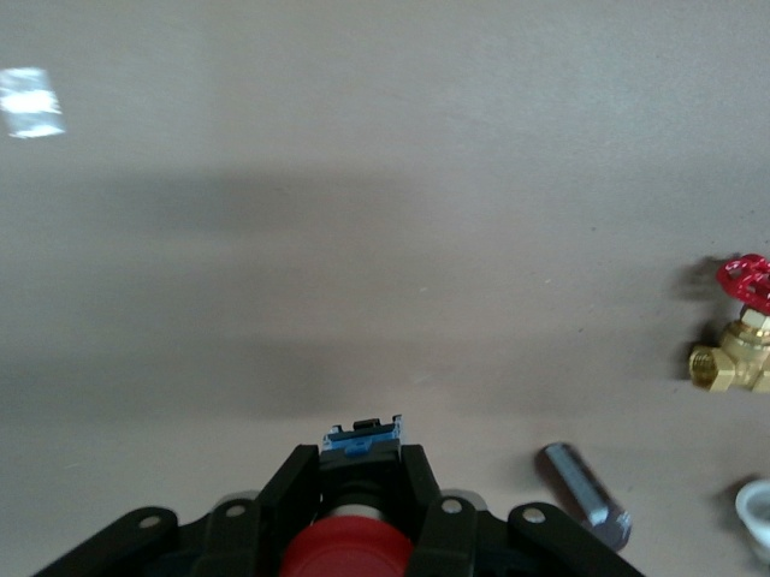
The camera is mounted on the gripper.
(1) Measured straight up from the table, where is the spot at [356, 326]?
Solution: It's 0.0 cm up.
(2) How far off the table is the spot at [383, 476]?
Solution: It's 13.1 cm up.
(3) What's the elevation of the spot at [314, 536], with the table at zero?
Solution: Its height is 15.8 cm.
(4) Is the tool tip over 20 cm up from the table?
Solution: no
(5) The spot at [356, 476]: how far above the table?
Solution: It's 13.1 cm up.
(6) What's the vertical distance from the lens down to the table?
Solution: The camera is at 24.7 cm.
